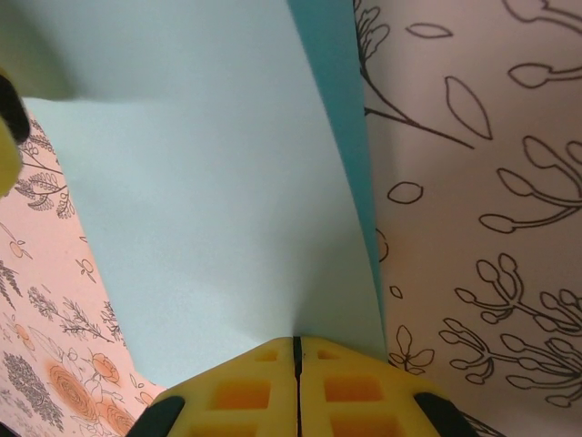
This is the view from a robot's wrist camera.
Weighing the spot at pixel (69, 164) against the spot at pixel (247, 157) for camera distance, the nearer is the spot at pixel (247, 157).
Seen from the camera, the spot at pixel (34, 377) lies at a depth of 8.4 inches.
Of the spot at pixel (539, 322) and the spot at pixel (35, 81), the one in front from the camera's view is the spot at pixel (539, 322).
The spot at pixel (416, 347) sits 3.0 inches from the camera.
Going straight from the spot at pixel (69, 164) to the spot at pixel (247, 157) covers 2.7 inches.
The image puts the spot at pixel (5, 336) at a depth of 8.2 inches.
A string stretched from the spot at pixel (539, 322) to the spot at pixel (35, 81) would measure 5.4 inches.
